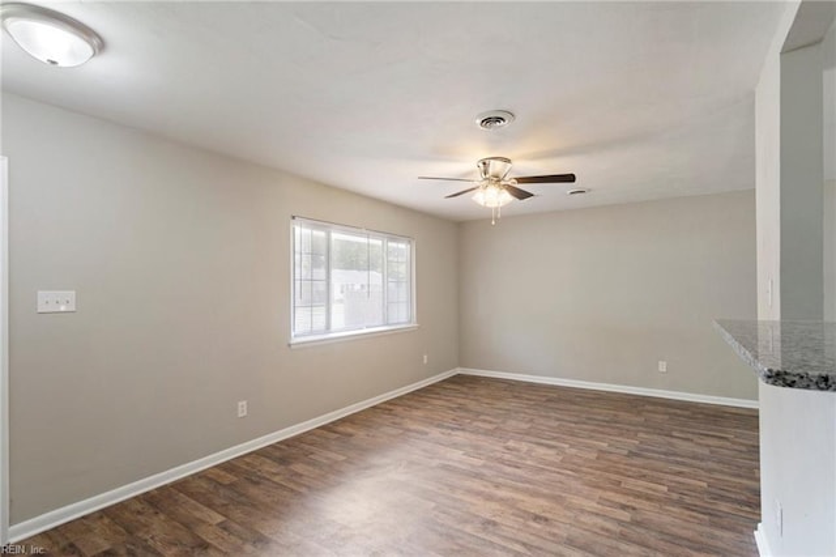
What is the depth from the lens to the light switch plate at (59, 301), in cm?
226.6
